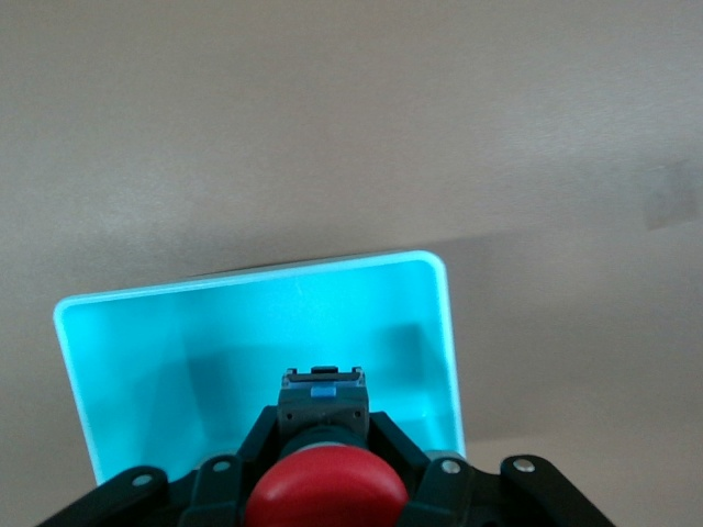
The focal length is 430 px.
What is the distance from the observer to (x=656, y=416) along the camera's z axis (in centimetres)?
22.2

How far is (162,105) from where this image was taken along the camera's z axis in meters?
0.211

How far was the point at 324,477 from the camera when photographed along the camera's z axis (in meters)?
0.097

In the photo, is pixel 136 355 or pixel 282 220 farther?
pixel 282 220

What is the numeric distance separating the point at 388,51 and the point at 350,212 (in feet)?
0.257

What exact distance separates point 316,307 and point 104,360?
98 mm

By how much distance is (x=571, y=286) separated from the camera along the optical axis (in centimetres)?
21.4

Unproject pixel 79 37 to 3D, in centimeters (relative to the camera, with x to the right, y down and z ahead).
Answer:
(-13.6, -11.4, 20.8)

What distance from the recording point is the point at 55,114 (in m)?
0.215

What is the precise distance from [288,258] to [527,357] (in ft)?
0.442

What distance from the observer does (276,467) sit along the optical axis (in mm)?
102

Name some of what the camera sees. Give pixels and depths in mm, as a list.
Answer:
- open cyan box (143, 363): 195 mm

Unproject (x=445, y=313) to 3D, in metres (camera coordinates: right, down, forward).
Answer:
(0.031, 0.016, 0.148)

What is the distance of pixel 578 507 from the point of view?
91 mm

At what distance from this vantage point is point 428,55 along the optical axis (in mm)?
200

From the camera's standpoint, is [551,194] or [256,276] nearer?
[256,276]

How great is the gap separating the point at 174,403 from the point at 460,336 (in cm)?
15.1

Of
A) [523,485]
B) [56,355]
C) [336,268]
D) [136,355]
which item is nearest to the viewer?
[523,485]
